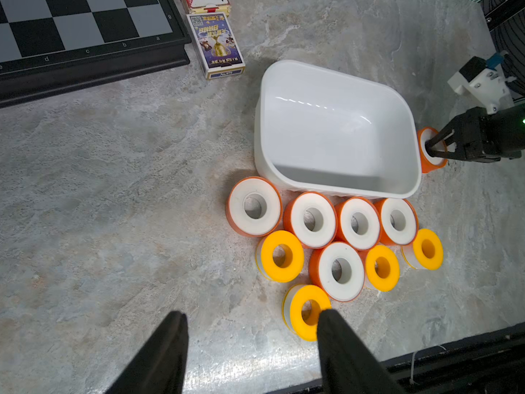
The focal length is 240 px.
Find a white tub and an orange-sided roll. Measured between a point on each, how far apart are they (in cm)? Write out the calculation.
White tub: at (336, 135), depth ≈ 39.7 cm
Orange-sided roll: at (396, 211), depth ≈ 37.6 cm
Offset across the image ≈ 14.4 cm
Depth offset = 39.7 − 37.6 = 2.1 cm
Total distance = √(offset across the image² + depth offset²) = √(14.4² + 2.1²) = 14.6 cm
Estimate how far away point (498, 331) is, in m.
0.40
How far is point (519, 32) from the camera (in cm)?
63.8
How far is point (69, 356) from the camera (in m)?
0.24
